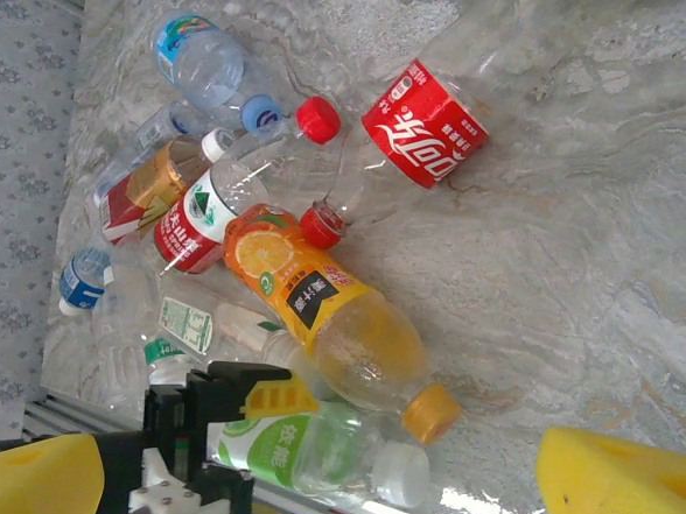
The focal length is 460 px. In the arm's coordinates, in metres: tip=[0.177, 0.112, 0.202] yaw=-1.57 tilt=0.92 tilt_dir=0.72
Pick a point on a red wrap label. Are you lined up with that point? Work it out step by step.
Red wrap label: pixel (424, 122)
Where the gripper would land if lowered vertically: (563, 399)
Error right in the image ≈ -0.036 m
Error up in the image ≈ 0.146 m
Image right, in the arm's axes = (cos(yaw), sin(yaw)) = (cos(-1.57), sin(-1.57)) = (0.001, -1.000)
Image up, in the arm's axes = (-sin(yaw), cos(yaw)) = (1.000, 0.001)
Move = error right · image right + error up · image up = -0.036 · (0.001, -1.000) + 0.146 · (1.000, 0.001) = (0.146, 0.036) m
Goal = tip + move = (0.177, 0.112) + (0.146, 0.036) = (0.323, 0.148) m
Length of the move = √(0.146² + 0.036²) = 0.150 m
Lined up (within 0.02 m)? 0.150 ≥ 0.02, so no
